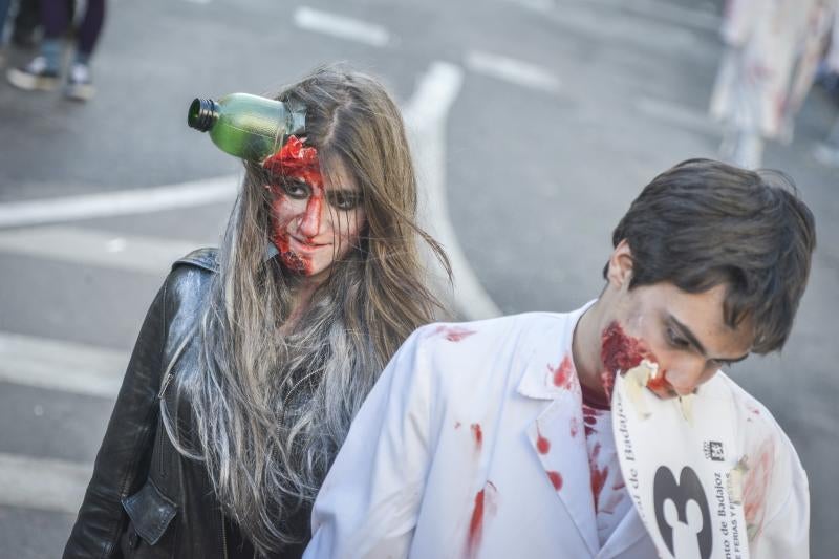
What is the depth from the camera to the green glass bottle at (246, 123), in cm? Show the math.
Opposite edges: (189, 106), (304, 134)
Real span across the view ≈ 30.5 cm
Apparent span = √((304 - 189)² + (134 - 106)²) = 118 px
Focal length ≈ 1120 px
Distance = focal length · real span / apparent span = 1120 · 30.5 / 118 = 289.5 cm
